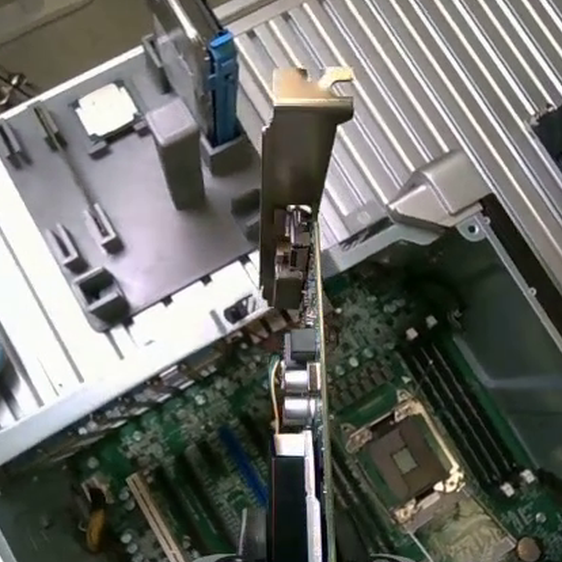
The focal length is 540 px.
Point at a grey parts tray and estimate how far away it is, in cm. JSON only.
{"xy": [99, 196], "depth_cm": 48.0}
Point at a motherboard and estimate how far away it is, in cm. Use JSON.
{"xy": [435, 482], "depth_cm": 43.7}
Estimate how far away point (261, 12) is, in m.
0.52
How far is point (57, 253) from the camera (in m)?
0.45
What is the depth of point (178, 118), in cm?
34.6
